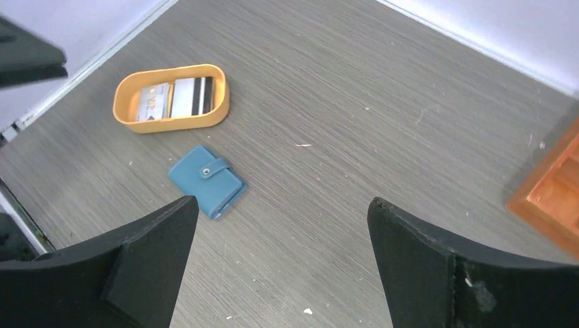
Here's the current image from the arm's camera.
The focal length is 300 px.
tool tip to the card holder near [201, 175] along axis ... 191mm
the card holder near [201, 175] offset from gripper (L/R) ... 122mm to the left
